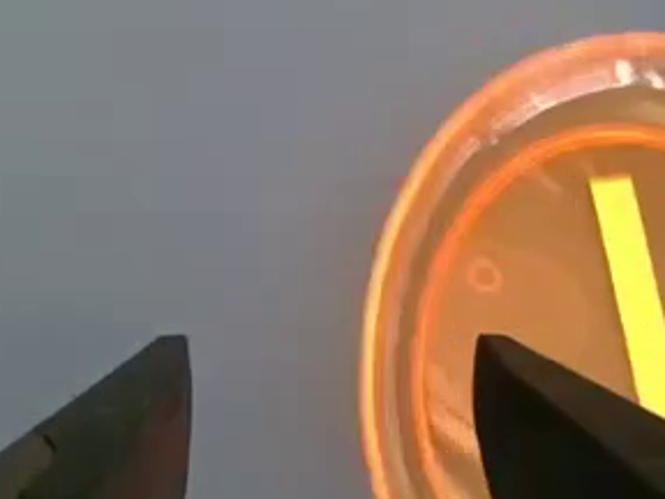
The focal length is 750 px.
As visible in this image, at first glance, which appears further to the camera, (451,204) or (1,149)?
(451,204)

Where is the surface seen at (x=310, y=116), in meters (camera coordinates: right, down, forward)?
(-0.005, -0.029, 0.164)

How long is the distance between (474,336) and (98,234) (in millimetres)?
84

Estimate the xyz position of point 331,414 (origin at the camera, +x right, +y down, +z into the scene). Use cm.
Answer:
(-0.1, 3.4, 15.4)

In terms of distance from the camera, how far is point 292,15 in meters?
0.17

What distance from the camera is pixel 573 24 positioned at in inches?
7.66

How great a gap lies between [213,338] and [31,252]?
0.04 m

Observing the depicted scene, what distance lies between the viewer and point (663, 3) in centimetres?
20.7

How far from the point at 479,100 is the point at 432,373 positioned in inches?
2.56

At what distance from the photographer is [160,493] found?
0.08 metres

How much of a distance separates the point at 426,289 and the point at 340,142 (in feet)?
0.12

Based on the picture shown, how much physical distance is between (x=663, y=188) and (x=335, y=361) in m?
0.10

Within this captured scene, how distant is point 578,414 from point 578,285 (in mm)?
105

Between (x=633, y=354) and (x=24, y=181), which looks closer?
(x=24, y=181)

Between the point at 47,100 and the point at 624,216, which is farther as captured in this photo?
the point at 624,216

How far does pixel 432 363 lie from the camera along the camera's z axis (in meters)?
0.16

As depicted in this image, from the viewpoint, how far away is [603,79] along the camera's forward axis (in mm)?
191

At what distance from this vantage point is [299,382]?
0.15 metres

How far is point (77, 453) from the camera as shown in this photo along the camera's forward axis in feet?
0.22

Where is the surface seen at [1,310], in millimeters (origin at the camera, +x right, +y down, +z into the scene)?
(-62, 11, 134)

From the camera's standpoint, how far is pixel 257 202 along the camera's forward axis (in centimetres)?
15.6
